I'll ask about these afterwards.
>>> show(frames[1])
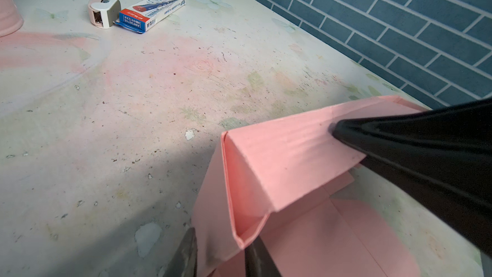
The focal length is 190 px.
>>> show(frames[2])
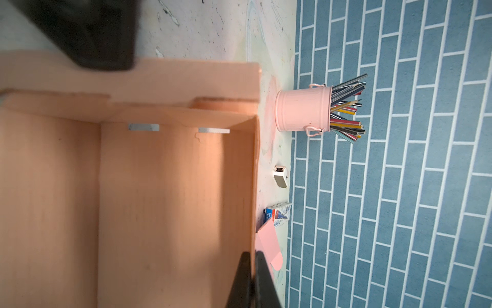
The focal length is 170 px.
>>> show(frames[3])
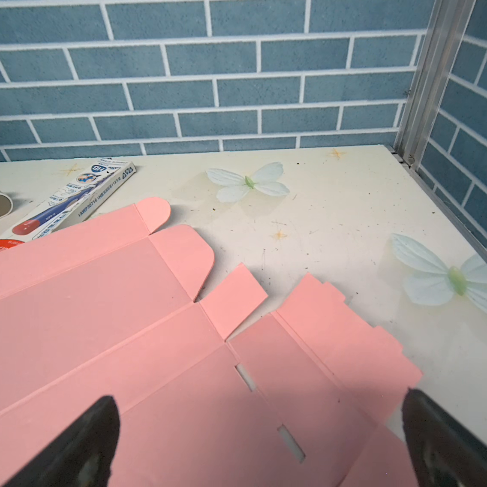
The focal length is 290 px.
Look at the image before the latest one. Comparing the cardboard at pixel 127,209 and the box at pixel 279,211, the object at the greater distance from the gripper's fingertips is the box.
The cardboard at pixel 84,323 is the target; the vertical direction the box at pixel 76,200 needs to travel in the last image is down.
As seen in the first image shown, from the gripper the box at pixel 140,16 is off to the left.
